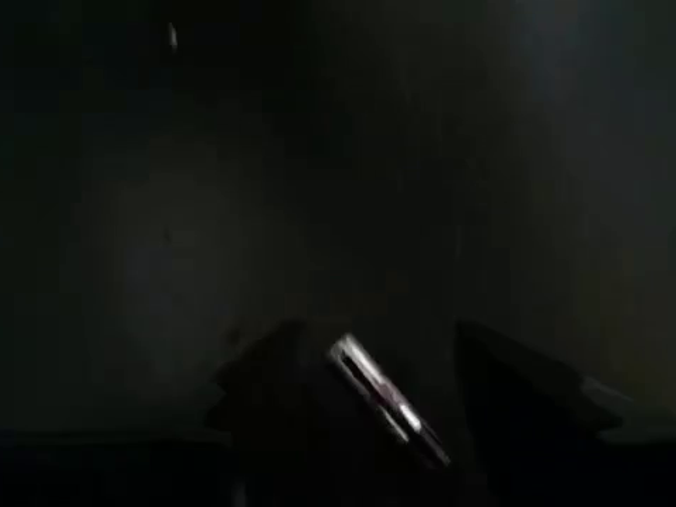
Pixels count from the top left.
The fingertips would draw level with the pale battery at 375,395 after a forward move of 15 millimetres.
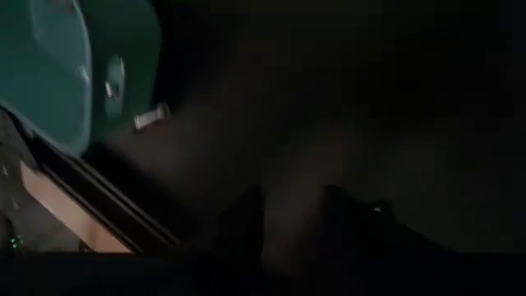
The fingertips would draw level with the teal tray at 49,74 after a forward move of 132 millimetres.
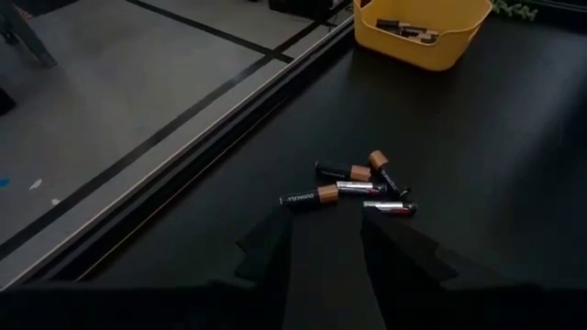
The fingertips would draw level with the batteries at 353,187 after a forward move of 143 millimetres.
